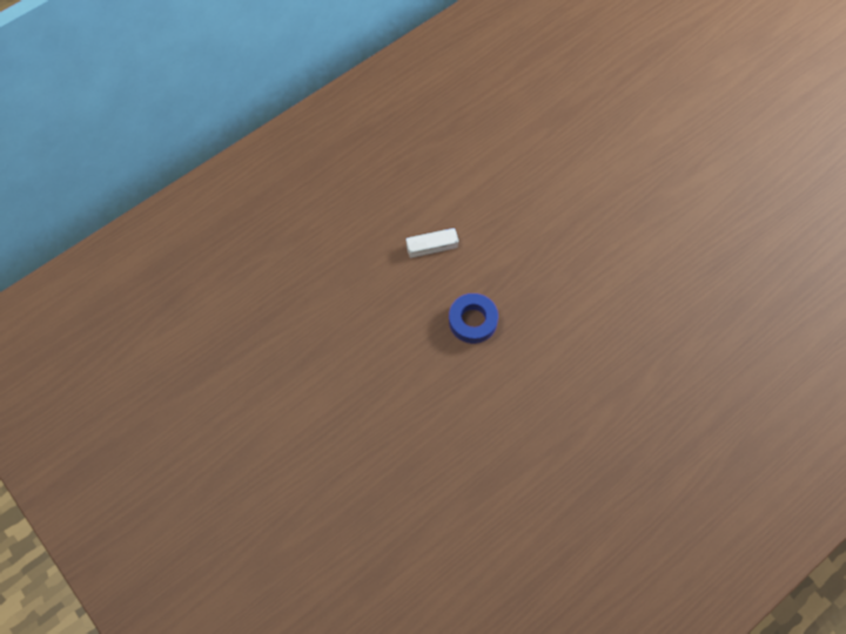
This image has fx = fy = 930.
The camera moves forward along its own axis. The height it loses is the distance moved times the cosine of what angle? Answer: 24°
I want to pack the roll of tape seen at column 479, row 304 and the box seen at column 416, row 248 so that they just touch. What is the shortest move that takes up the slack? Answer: 7.5 cm
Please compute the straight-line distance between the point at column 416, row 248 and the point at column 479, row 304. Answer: 11.2 cm
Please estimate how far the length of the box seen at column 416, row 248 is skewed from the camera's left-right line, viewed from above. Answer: 14°
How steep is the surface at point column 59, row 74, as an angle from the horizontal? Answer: 90°
